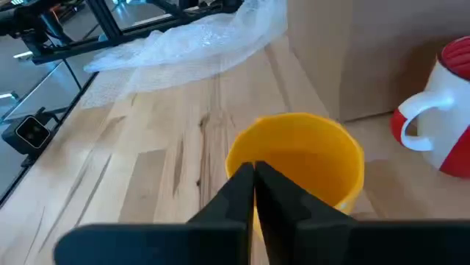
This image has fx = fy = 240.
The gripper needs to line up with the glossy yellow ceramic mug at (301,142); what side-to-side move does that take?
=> Right 43mm.
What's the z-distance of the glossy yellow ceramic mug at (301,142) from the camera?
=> Approx. 189mm.
